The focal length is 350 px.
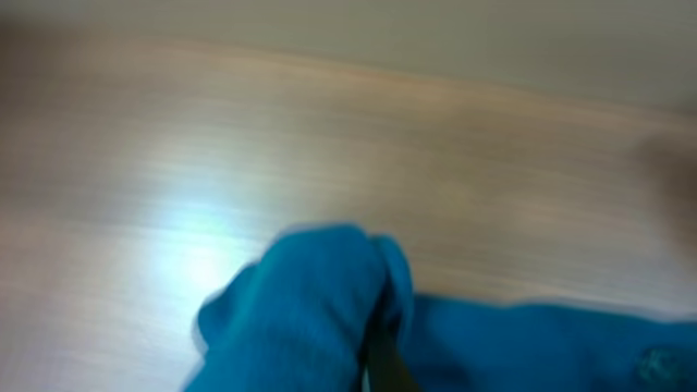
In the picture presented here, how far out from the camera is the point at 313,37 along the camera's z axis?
0.405m

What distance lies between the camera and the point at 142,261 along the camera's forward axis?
39.8 centimetres

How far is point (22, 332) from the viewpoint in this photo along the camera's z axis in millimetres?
376

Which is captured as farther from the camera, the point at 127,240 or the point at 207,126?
the point at 207,126

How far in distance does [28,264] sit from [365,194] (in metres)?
0.395

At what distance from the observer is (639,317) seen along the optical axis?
0.359m

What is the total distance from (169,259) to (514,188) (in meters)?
0.405

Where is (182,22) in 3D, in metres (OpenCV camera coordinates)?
(-0.201, -0.210, 0.423)

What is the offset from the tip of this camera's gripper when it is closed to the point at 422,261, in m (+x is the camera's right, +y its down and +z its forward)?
(0.081, 0.038, 0.292)

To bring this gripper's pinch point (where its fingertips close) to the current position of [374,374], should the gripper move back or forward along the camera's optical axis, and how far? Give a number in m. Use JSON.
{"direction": "back", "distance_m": 0.035}

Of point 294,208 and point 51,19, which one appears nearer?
point 294,208

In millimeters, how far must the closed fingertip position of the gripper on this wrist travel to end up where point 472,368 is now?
260

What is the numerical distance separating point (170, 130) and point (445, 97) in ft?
1.172

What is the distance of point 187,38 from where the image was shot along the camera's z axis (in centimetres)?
45.2

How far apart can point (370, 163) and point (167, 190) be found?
0.817ft

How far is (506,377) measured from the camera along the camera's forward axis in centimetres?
30.0

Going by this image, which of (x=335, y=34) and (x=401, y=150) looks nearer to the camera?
(x=335, y=34)

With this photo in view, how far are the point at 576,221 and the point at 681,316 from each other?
0.131m

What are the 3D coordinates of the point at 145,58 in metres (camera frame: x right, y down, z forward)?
(-0.288, -0.196, 0.496)

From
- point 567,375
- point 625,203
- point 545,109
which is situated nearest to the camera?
point 567,375

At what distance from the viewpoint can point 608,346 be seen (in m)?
0.310

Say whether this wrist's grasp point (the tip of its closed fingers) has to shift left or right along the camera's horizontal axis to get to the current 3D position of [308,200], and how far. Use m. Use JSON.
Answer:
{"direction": "left", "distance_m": 0.046}

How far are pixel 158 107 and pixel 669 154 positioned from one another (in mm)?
643

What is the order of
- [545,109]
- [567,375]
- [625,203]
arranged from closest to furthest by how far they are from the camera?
[567,375] → [625,203] → [545,109]

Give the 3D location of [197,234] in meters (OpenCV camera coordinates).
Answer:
(-0.174, 0.044, 0.406)

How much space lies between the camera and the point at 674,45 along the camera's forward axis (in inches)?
12.67

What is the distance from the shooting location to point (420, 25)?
358 mm
